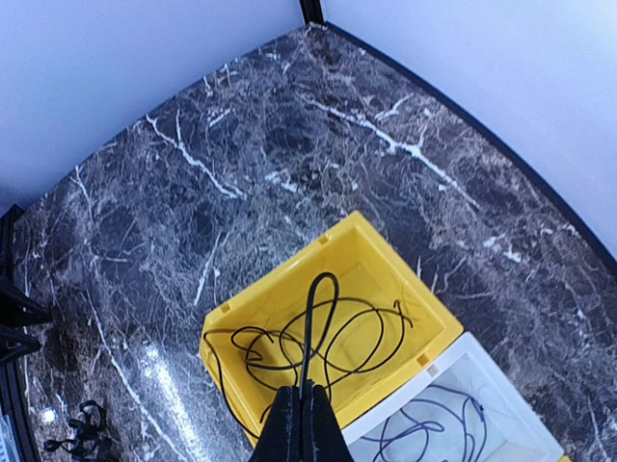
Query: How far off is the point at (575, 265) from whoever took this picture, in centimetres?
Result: Depth: 25.6 cm.
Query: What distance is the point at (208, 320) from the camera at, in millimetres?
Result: That's 234 mm.
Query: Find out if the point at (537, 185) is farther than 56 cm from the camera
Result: no
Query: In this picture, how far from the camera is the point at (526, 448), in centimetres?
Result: Maybe 16.5 cm.
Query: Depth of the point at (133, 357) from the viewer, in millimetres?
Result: The point at (133, 357) sits about 314 mm away.
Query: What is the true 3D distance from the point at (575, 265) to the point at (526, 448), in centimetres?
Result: Best guess: 19.3 cm.
